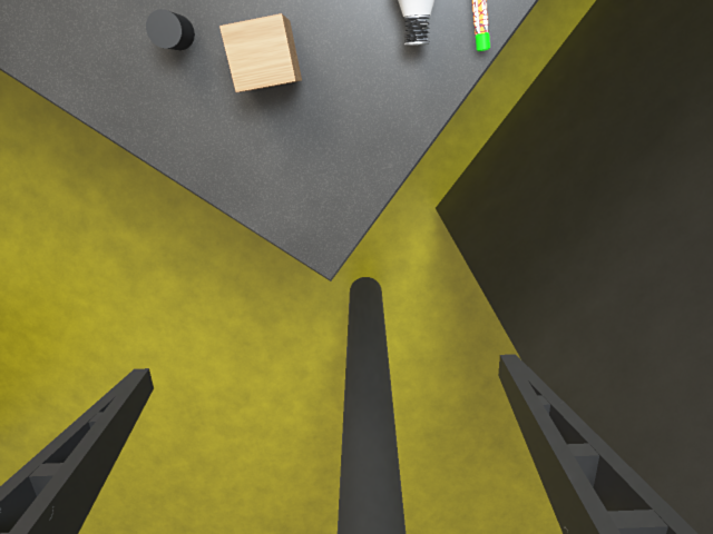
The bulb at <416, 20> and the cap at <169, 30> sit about 0.5 ft from each other.
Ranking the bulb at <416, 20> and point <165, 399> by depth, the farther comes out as point <165, 399>.
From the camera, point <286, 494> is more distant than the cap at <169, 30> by 4.4 ft.
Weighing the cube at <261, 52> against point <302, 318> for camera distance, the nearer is the cube at <261, 52>.
